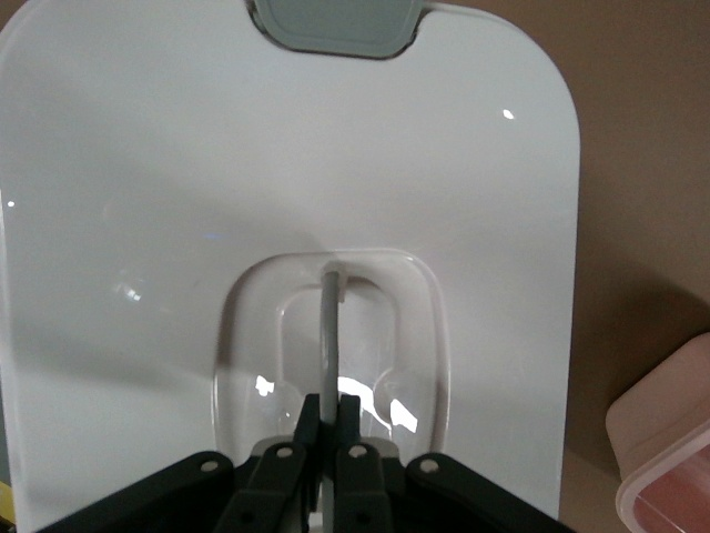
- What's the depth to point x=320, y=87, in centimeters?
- 15.9 centimeters
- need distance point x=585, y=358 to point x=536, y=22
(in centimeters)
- 38.2 centimeters
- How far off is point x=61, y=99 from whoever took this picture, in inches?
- 5.6 inches
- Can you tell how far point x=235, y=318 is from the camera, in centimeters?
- 16.8 centimeters
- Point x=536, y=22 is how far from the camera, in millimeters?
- 411 millimeters
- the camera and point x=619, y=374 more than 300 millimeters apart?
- Yep
